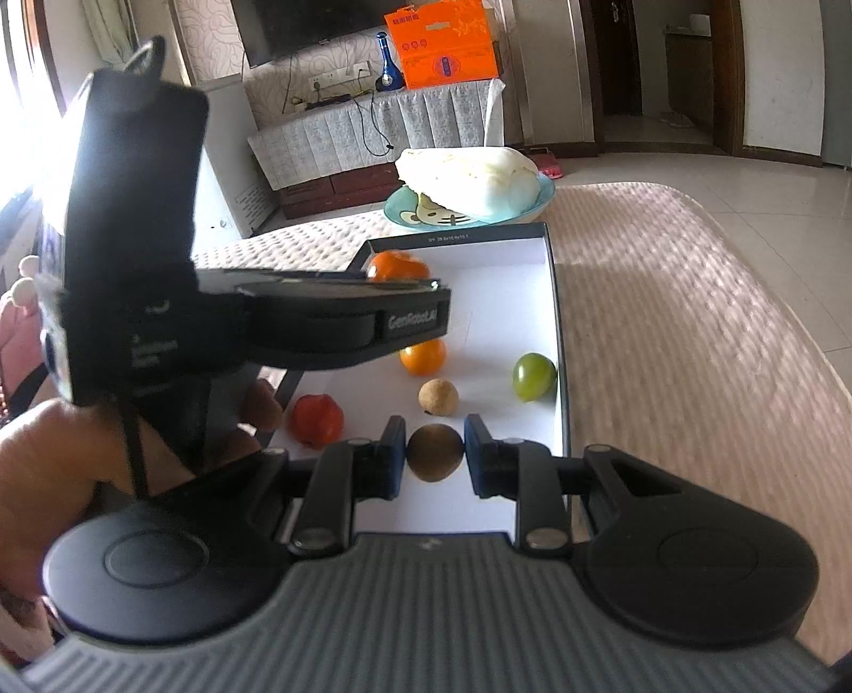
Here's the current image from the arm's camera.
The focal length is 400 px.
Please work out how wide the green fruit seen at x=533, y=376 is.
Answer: I'd estimate 2.8 cm.
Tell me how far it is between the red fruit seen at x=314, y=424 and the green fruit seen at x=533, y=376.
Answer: Around 13.6 cm, point to point.
